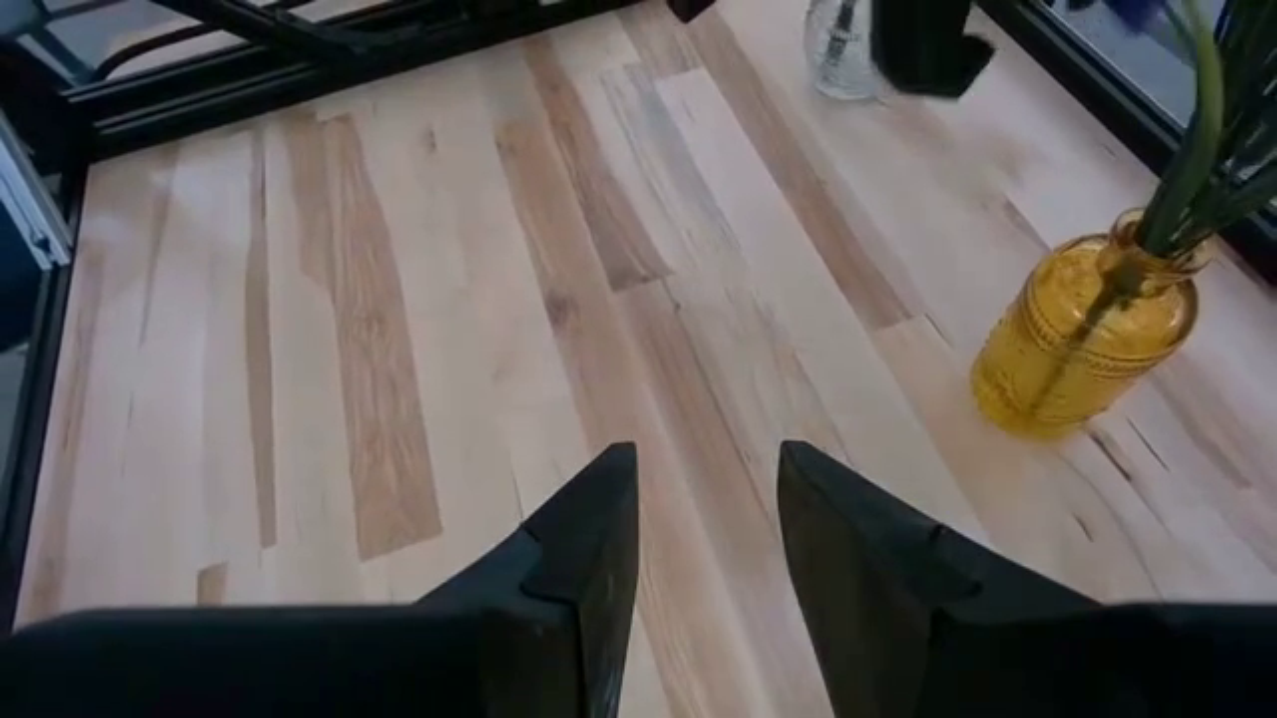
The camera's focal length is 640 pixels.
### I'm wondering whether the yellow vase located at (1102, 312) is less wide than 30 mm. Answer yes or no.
No.

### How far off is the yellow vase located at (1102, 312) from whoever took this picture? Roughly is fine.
0.25 m.

